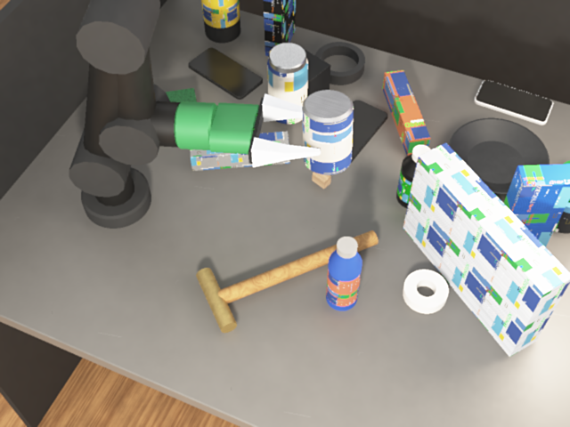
Of the bottle located at (344, 275) and the plate located at (498, 150), the one sitting further away is the plate.
The segment joining the can located at (328, 131) and the spot at pixel (393, 180) has a length of 1.0 ft.
From the lens, the can located at (328, 131) is about 3.5 ft away.
Comparing the hammer located at (264, 280) with the spot at pixel (500, 136), the nearer to the camera is the hammer located at (264, 280).
Measured in 3D, the distance from the hammer located at (264, 280) to the plate located at (498, 150) is 1.7 ft.
The spot at pixel (393, 180) sits 4.5 ft from the camera.
